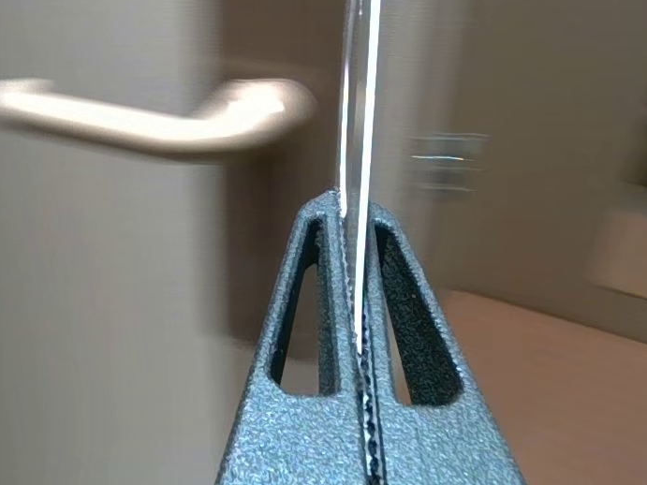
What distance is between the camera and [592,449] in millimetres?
745

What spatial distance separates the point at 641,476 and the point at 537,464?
0.394 ft

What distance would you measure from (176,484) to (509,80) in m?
0.66

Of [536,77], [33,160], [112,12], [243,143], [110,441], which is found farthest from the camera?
[536,77]

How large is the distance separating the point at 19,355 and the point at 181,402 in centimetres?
16.7

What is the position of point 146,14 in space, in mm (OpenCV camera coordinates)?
(-90, -116, 301)

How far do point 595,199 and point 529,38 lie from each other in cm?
24.2

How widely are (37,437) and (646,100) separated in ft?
2.64

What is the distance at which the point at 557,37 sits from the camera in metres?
0.79

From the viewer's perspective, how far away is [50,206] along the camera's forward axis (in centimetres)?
40.2

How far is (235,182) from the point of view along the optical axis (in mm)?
321

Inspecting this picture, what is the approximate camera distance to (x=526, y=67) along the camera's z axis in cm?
81.5

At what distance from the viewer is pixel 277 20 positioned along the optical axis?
266mm

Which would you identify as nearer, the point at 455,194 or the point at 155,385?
the point at 155,385

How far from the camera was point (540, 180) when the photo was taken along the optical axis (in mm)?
882

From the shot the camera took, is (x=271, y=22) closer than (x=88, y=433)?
Yes

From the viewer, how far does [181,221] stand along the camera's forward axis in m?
0.36

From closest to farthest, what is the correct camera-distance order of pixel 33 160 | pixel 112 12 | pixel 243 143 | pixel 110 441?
pixel 243 143 → pixel 112 12 → pixel 33 160 → pixel 110 441

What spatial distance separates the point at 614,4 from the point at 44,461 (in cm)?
81.9

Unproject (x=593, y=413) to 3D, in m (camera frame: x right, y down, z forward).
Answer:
(0.346, 0.221, 0.796)

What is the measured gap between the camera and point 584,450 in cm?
74.4

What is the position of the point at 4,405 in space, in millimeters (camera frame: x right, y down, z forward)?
(-307, 157, 557)

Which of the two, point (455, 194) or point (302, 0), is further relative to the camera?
point (455, 194)
